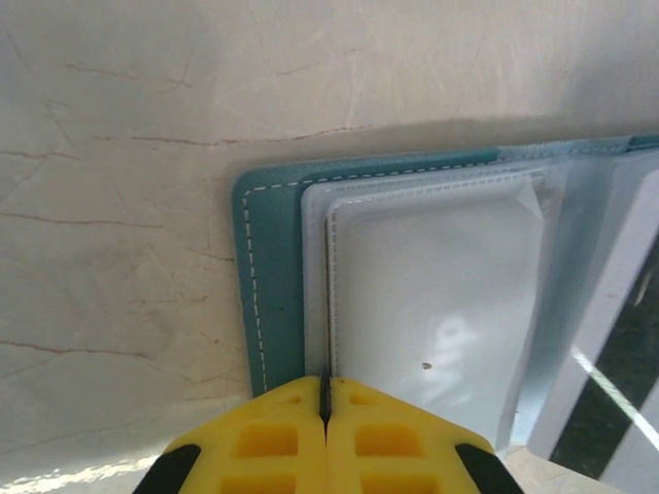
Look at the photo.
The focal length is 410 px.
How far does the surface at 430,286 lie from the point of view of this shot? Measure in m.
approx. 0.096m

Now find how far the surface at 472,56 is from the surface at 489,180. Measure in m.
approx. 0.027m

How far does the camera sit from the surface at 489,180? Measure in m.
approx. 0.092m

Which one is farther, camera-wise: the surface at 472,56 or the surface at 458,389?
the surface at 458,389

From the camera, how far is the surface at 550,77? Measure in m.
approx. 0.097m

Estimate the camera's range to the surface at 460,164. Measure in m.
approx. 0.091m

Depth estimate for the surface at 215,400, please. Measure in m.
approx. 0.090m

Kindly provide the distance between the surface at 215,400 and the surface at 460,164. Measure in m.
approx. 0.076m

